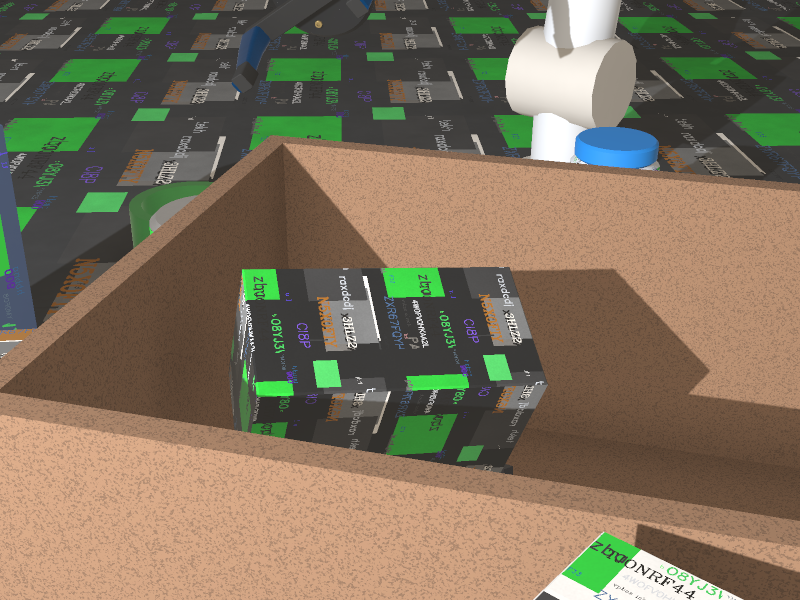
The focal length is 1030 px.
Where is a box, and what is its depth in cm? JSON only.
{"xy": [387, 361], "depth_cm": 42.9}
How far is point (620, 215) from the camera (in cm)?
55.4
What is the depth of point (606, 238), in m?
0.562
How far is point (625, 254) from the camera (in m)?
0.563
